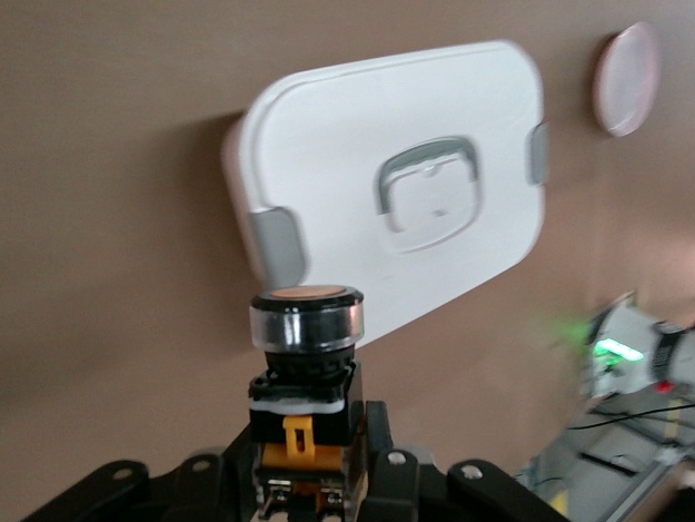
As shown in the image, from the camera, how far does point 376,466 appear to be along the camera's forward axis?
0.113m

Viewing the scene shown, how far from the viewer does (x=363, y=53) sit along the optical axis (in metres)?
0.502

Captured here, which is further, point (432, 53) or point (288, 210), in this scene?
point (432, 53)

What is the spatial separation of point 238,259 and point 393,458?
38.8 centimetres

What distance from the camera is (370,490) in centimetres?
10.2

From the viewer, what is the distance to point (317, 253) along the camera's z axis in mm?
351

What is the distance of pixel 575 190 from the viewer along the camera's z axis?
798 millimetres

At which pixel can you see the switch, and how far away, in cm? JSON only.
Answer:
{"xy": [305, 370], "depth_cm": 12.4}

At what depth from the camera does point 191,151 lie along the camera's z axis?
16.77 inches

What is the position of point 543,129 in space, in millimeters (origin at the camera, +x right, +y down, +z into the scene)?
(211, -142, 462)

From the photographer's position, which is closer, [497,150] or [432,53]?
[432,53]

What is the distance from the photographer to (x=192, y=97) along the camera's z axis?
416 mm

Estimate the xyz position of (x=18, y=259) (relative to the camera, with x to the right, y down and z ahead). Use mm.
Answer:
(-285, -1, 371)

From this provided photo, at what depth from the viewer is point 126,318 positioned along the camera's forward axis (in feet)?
1.406

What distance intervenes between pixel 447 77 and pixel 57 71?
1.084 ft

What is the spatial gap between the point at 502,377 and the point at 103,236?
0.701 metres

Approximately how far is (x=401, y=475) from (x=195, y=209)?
0.388 metres

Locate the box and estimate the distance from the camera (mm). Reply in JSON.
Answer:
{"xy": [323, 135], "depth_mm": 330}

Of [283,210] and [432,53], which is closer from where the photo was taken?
[283,210]
